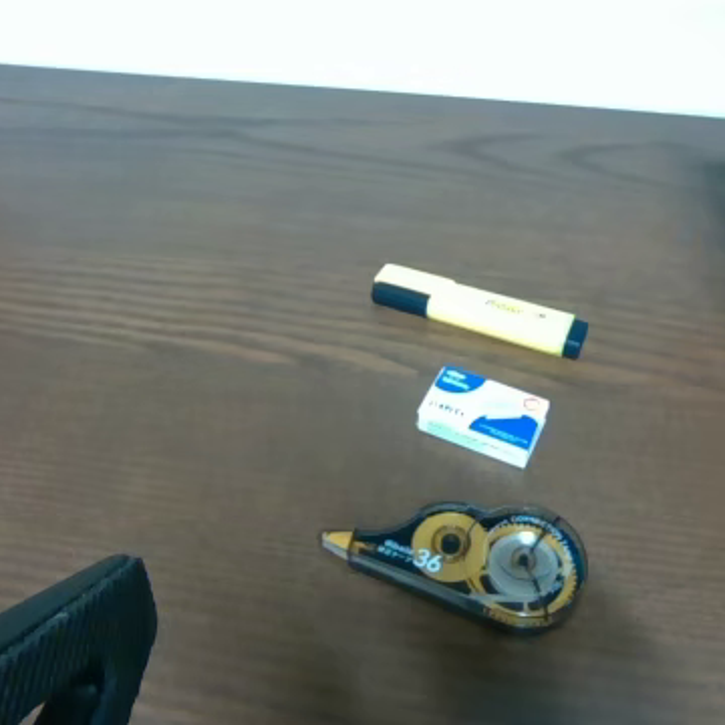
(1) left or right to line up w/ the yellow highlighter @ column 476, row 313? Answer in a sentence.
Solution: The yellow highlighter @ column 476, row 313 is positioned to the gripper's right.
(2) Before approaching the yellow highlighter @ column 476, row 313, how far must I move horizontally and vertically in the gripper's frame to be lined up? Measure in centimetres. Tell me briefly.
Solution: It's 1.5 centimetres right and 5.5 centimetres down.
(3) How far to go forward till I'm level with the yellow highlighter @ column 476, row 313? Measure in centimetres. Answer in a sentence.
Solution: The forward distance from the fingertips along the tool axis to the yellow highlighter @ column 476, row 313 is 24.9 centimetres.
